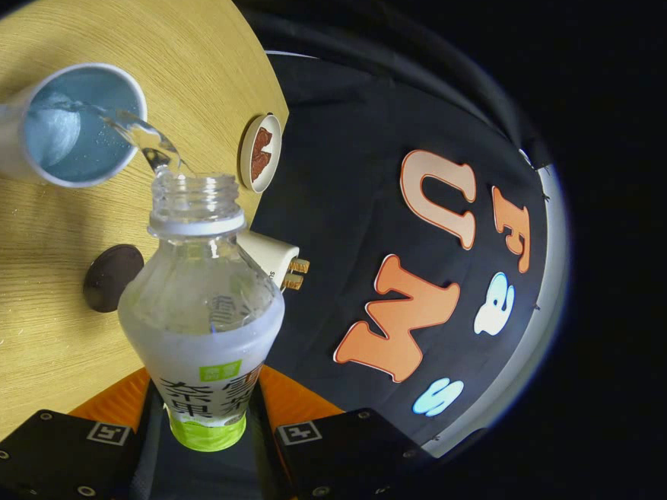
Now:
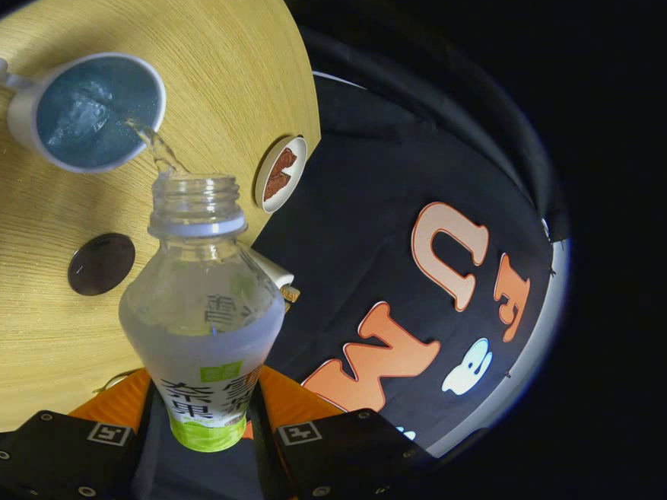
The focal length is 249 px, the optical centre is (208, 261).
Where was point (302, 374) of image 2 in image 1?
[333, 341]
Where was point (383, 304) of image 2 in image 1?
[392, 257]
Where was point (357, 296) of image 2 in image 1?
[364, 253]
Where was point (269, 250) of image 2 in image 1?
[267, 227]
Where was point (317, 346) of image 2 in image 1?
[340, 311]
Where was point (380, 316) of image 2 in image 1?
[392, 269]
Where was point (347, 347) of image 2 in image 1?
[369, 306]
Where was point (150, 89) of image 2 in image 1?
[128, 93]
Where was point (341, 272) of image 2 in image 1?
[343, 236]
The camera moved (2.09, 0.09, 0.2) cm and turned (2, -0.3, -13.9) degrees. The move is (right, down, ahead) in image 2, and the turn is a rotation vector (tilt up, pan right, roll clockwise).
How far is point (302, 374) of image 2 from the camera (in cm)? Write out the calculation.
Match in image 1: (333, 341)
Lens distortion: too large to triangulate
Estimated depth: about 57.6 cm
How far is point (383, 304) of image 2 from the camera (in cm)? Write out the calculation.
Match in image 1: (392, 257)
Lens distortion: too large to triangulate
Estimated depth: about 52.4 cm
